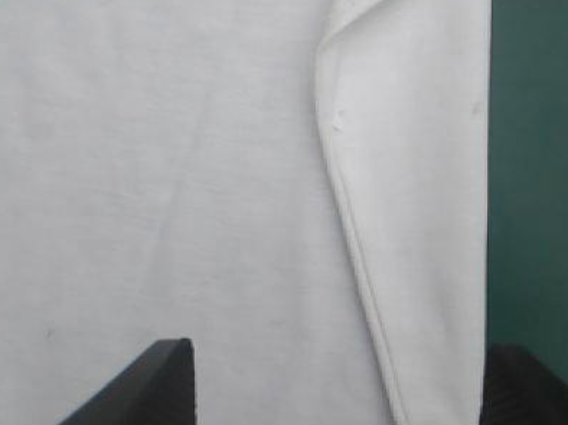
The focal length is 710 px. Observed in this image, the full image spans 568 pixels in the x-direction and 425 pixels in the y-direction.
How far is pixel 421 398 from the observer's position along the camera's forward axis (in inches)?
9.34

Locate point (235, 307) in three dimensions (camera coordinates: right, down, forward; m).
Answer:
(-0.017, 0.033, 0.250)

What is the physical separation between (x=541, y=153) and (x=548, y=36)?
0.039 m

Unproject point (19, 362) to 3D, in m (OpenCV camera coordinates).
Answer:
(-0.094, 0.054, 0.264)

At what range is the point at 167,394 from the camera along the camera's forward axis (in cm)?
10.5

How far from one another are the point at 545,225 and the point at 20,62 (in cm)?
19.0

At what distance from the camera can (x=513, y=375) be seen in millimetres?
103

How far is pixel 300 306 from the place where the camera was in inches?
9.68

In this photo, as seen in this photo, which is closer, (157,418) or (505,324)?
(157,418)

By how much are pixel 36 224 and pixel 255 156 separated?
85 mm

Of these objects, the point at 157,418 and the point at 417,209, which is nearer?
the point at 157,418

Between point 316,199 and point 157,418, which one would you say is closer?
point 157,418

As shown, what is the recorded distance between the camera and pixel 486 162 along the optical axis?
23.1cm

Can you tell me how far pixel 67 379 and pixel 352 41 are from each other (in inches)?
6.11

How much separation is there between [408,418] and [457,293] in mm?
45

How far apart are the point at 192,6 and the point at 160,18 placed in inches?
0.46

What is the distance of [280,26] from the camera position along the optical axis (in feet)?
0.791

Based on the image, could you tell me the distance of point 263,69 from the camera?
0.242 meters

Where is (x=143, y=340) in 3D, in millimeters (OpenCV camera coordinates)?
(-49, 45, 256)

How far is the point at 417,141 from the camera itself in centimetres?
22.6

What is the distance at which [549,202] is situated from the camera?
231 mm
